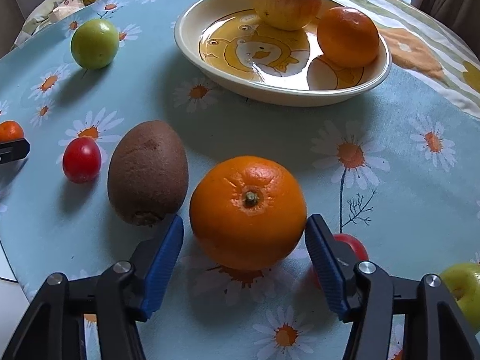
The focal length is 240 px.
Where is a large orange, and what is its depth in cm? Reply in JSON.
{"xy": [247, 212], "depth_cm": 9.8}
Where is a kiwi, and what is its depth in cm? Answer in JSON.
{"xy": [147, 172], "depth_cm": 11.8}
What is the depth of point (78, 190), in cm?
14.8
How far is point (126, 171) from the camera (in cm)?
11.7
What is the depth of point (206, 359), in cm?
9.8
